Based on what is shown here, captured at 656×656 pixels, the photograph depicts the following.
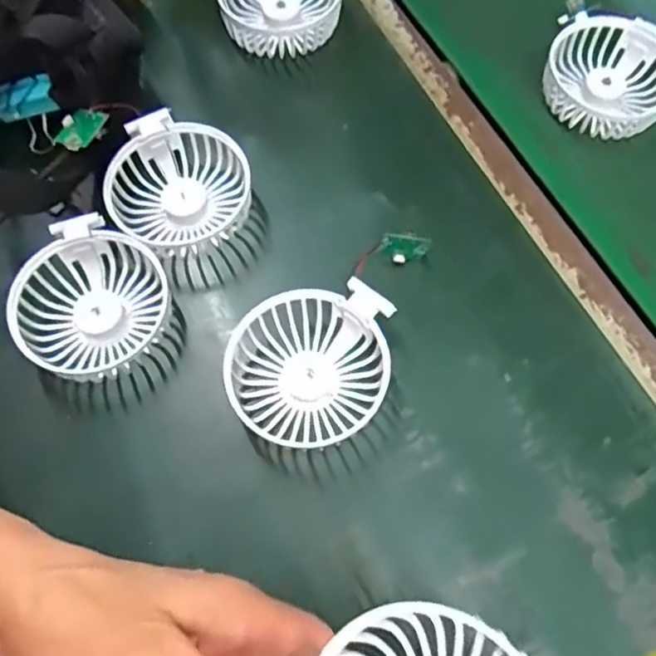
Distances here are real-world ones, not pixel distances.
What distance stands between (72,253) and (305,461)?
189 millimetres

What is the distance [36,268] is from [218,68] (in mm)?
206

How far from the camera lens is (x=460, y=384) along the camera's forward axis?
375mm

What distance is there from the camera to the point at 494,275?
0.402m

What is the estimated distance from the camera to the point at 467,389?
0.373 m

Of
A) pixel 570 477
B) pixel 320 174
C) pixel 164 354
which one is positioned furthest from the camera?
pixel 320 174

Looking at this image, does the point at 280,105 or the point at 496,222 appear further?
the point at 280,105

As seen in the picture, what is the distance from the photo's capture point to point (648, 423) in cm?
36.3

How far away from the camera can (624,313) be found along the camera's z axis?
15.69 inches

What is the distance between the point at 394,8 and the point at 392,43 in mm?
37

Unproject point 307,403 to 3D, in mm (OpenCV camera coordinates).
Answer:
(-12, 43, 366)

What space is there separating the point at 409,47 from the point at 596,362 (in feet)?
0.876

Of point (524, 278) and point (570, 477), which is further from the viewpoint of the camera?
point (524, 278)

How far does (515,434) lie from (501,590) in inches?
3.28

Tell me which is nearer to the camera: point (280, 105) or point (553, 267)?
point (553, 267)

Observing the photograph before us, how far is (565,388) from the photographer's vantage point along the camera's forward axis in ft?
1.217

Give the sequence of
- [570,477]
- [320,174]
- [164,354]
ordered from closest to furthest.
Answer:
[570,477], [164,354], [320,174]

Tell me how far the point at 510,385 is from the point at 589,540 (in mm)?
92

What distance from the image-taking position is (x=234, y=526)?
1.145 ft

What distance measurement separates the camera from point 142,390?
39.3 cm

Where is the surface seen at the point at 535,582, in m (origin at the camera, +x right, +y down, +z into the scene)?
(0.107, 0.131, 0.330)

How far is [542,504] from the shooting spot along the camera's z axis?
0.348 m

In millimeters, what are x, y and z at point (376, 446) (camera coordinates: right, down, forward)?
(28, 67, 364)
